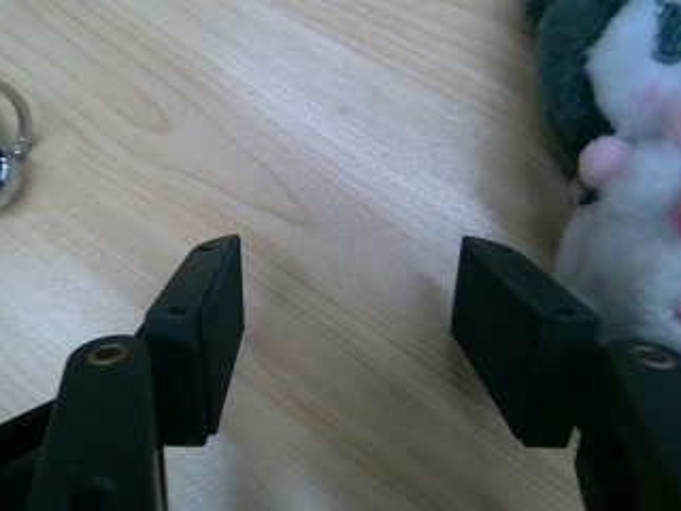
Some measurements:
Estimate how far from the lens the spot at (x=101, y=179) is. (in inches) Tell me briefly.
4.8 inches.
I want to know how far the spot at (x=205, y=124) is from the camera. (in inches) Tell me briefly.
It's roughly 4.9 inches from the lens.
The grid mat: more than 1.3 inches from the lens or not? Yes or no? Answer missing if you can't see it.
missing
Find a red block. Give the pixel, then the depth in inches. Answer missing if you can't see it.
missing
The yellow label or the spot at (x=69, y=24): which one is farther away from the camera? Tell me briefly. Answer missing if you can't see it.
missing
